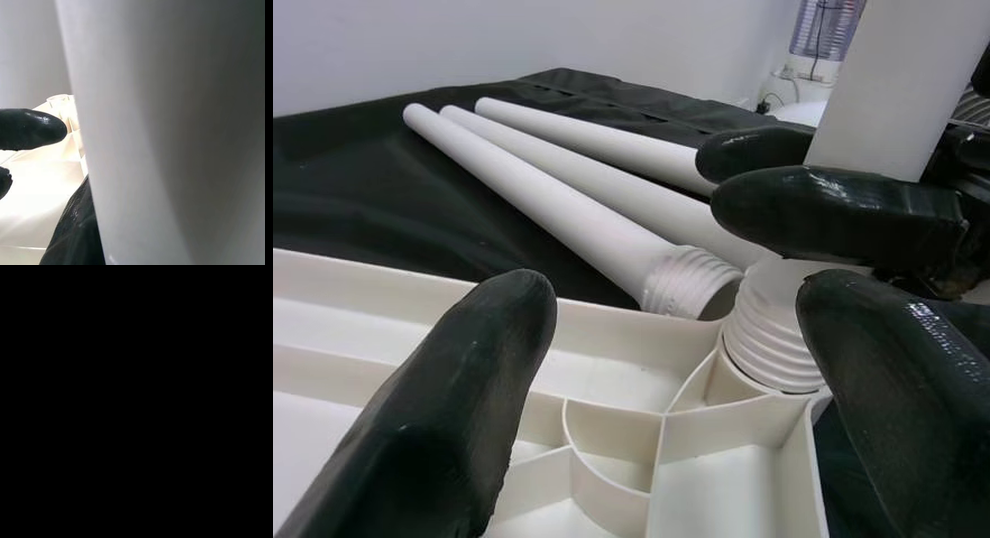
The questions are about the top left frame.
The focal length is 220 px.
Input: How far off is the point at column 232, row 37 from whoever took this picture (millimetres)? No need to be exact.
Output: 38 millimeters.
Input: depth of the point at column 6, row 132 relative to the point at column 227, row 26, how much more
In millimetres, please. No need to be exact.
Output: 96 millimeters.
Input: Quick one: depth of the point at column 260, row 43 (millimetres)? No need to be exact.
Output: 38 millimeters.
